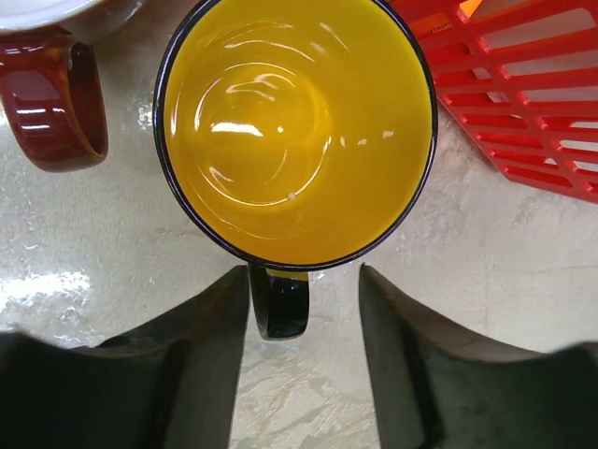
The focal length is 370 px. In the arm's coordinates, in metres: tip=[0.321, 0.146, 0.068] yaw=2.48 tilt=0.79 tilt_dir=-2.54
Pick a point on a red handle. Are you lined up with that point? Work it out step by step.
Red handle: pixel (50, 94)
Spot straight below the gripper: (302, 274)
Gap right in the image ~ -0.078 m
Gap up in the image ~ 0.061 m
Image right, in the arm's axes = (cos(yaw), sin(yaw)) = (cos(2.48), sin(2.48)) = (-0.789, 0.614)
Image up, in the arm's axes = (-sin(yaw), cos(yaw)) = (-0.614, -0.789)
Move = gap right * image right + gap up * image up = -0.078 * (-0.789, 0.614) + 0.061 * (-0.614, -0.789) = (0.024, -0.096) m
Target = tip + move = (0.321, 0.146) + (0.024, -0.096) = (0.345, 0.050) m
Distance to move = sqrt(0.024**2 + (-0.096)**2) = 0.099 m
Lined up (within 0.02 m)? 0.099 >= 0.02, so no
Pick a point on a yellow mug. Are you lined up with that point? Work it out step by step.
Yellow mug: pixel (295, 114)
Spot straight below the gripper: (302, 274)
Gap right in the image ~ 0.008 m
Gap up in the image ~ 0.070 m
Image right, in the arm's axes = (cos(yaw), sin(yaw)) = (cos(2.48), sin(2.48)) = (-0.789, 0.614)
Image up, in the arm's axes = (-sin(yaw), cos(yaw)) = (-0.614, -0.789)
Move = gap right * image right + gap up * image up = 0.008 * (-0.789, 0.614) + 0.070 * (-0.614, -0.789) = (-0.049, -0.050) m
Target = tip + move = (0.321, 0.146) + (-0.049, -0.050) = (0.272, 0.096) m
Distance to move = sqrt((-0.049)**2 + (-0.050)**2) = 0.070 m
Lined up (within 0.02 m)? 0.070 >= 0.02, so no
